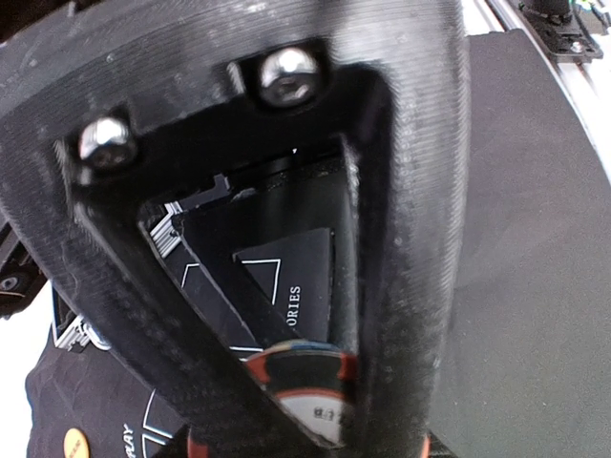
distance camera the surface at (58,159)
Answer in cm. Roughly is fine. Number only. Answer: 3
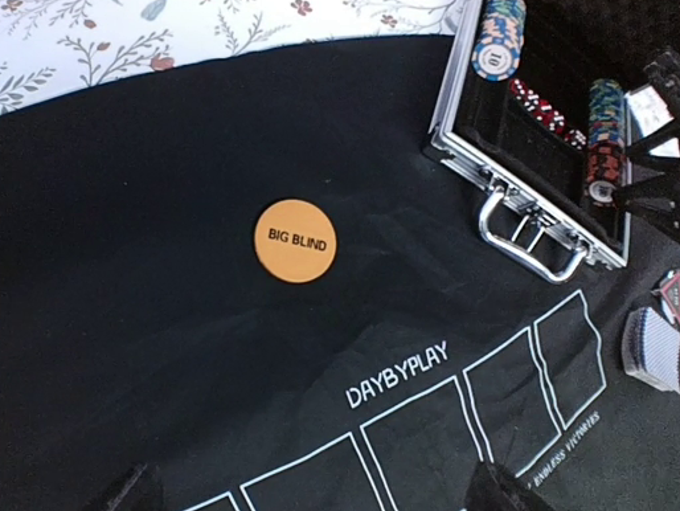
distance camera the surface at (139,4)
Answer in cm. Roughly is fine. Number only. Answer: 25
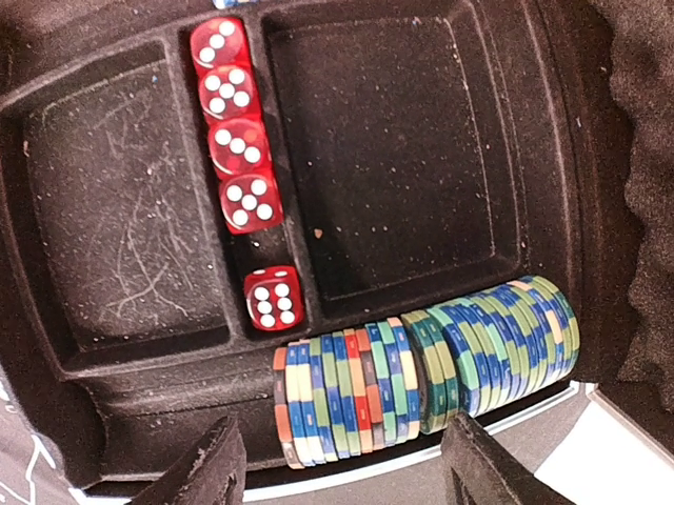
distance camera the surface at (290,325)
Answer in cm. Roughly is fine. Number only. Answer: 10
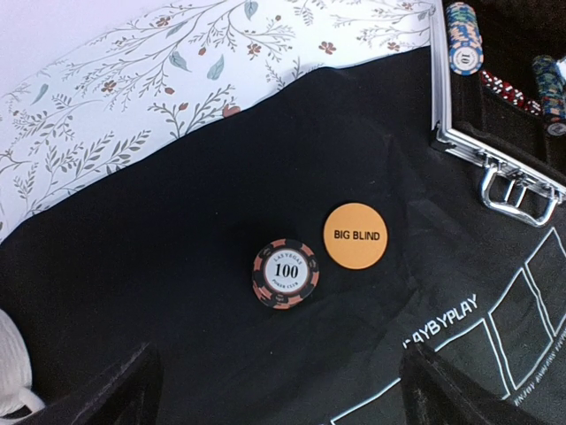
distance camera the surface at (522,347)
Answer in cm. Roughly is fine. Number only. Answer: 20
